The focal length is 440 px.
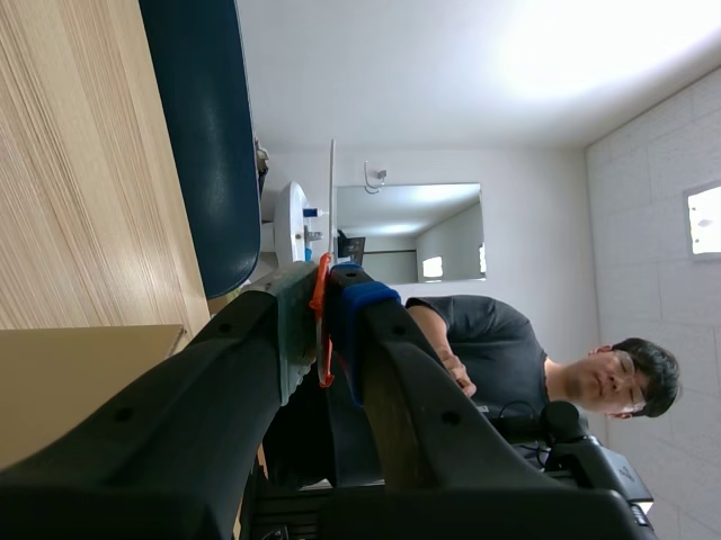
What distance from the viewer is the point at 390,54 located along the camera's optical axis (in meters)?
1.753

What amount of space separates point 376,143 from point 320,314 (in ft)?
8.924

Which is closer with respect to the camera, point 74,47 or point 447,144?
point 74,47

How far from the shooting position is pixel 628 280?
2.499m

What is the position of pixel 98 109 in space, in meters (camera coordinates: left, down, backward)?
(0.203, -0.120, -0.329)

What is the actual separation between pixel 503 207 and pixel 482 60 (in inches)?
47.45

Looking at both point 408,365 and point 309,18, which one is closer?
point 408,365

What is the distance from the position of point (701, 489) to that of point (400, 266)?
6.700 ft

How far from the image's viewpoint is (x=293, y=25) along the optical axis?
60.93 inches

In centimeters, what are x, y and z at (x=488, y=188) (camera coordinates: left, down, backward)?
(-78.1, -51.2, -284.2)

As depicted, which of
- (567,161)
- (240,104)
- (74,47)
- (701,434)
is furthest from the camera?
(567,161)

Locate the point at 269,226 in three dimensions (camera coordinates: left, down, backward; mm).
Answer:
(573, -242, -2598)

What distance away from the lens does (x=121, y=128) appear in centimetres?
36.6

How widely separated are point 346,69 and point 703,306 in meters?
1.918

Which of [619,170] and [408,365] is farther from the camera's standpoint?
[619,170]

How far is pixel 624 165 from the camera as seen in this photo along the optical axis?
8.145ft

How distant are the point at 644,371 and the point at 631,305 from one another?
1674mm

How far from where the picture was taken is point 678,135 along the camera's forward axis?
2.080 meters

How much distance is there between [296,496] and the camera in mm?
847

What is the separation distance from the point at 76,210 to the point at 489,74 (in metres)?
1.957

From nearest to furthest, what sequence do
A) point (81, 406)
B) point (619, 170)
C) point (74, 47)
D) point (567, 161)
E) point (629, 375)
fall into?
point (81, 406) → point (74, 47) → point (629, 375) → point (619, 170) → point (567, 161)

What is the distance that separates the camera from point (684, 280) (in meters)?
2.087

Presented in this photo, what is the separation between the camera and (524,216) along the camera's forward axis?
2.839 m
